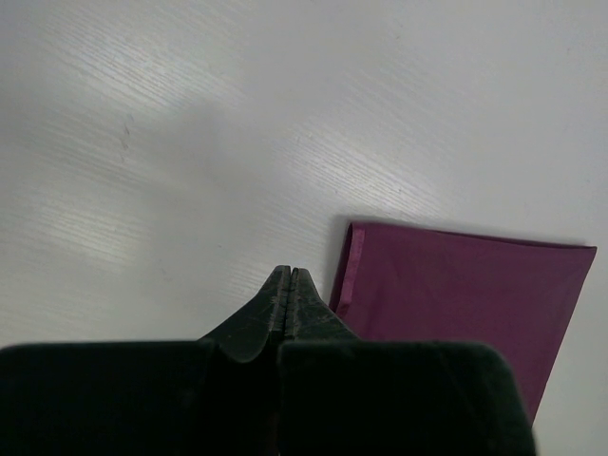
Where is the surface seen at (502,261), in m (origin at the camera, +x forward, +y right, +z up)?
(0.310, 0.164, -0.024)

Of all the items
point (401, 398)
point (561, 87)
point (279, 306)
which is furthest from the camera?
point (561, 87)

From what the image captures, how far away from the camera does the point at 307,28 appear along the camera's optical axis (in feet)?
0.725

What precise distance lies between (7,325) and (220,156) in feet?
0.532

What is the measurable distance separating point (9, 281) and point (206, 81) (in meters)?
0.163

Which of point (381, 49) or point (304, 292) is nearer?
point (304, 292)

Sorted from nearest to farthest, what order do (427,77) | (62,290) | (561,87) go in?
(62,290) → (427,77) → (561,87)

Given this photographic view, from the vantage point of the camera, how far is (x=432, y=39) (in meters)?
0.245

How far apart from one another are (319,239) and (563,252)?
0.229 meters

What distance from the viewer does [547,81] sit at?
0.280 m

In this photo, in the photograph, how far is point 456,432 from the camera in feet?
0.094

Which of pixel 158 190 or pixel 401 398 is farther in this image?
pixel 158 190

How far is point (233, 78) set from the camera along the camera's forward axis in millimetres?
217

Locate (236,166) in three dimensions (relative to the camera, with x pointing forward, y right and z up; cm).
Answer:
(23.1, -4.4, 4.2)

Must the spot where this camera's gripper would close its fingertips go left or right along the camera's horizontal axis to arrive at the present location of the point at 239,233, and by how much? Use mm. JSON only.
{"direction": "left", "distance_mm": 38}

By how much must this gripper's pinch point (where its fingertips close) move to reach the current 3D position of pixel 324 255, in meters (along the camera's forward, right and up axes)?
(0.116, 0.018, 0.001)

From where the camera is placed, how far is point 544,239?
32.4 cm

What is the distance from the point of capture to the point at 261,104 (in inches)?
8.89

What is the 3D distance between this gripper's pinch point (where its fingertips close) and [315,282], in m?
0.123

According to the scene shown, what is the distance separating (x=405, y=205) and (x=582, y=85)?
17.5 centimetres

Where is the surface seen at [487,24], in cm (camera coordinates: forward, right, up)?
(25.3, 12.5, 14.4)

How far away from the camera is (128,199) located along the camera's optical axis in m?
0.219

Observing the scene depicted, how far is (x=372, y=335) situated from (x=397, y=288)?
43 millimetres

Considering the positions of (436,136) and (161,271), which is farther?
(436,136)

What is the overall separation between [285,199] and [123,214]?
0.326ft

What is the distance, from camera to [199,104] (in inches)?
8.49

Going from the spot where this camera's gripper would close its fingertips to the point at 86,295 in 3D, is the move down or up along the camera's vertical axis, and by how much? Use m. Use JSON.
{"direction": "down", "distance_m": 0.022}
